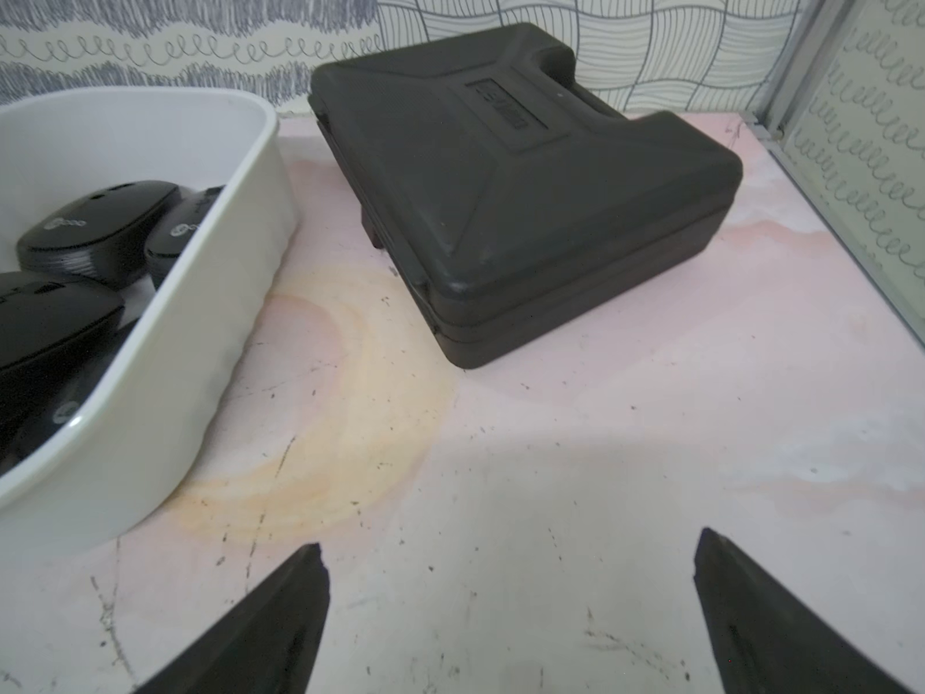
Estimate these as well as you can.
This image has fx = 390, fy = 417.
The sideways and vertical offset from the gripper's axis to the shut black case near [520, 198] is 0.003 m right and 0.062 m up.
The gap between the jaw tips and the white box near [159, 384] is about 0.142 m.
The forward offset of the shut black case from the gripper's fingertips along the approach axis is 0.129 m.
